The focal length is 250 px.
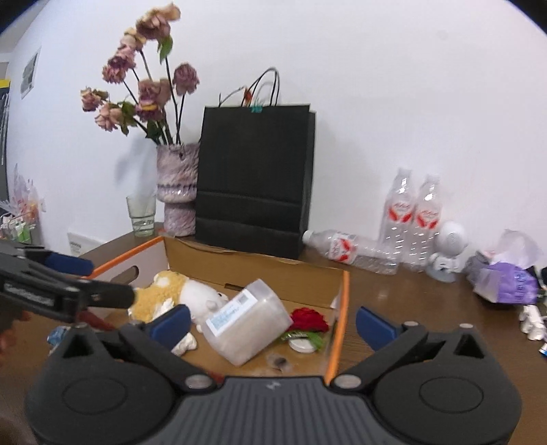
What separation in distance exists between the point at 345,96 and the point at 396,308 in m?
0.474

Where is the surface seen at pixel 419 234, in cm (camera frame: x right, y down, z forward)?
(32.8, -2.7, 51.1)

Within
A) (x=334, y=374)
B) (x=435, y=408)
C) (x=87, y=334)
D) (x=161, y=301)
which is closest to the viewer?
(x=435, y=408)

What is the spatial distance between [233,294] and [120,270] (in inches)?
7.52

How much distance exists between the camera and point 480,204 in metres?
0.473

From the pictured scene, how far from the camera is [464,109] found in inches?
16.17

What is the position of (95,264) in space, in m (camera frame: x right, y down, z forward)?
(-0.399, 0.039, 0.464)

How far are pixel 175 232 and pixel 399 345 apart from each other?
64.8cm

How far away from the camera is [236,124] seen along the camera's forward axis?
50.4 cm

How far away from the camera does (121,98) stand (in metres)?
0.663

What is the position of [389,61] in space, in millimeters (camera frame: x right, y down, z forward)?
(269, -437, 435)

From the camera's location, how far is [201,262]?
436 millimetres

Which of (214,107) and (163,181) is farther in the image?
(163,181)

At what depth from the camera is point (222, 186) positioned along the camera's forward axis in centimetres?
55.2

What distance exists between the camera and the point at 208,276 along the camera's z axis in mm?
441

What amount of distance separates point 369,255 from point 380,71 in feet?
1.429

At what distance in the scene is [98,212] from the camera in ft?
2.930

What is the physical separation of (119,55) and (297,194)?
19.71 inches

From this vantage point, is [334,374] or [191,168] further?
[191,168]

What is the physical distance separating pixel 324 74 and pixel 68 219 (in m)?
1.330

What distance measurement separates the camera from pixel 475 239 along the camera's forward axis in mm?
504

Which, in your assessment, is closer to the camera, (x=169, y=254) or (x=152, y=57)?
(x=169, y=254)

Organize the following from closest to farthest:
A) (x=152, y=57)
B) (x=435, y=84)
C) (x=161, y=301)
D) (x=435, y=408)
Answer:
(x=435, y=408)
(x=161, y=301)
(x=435, y=84)
(x=152, y=57)
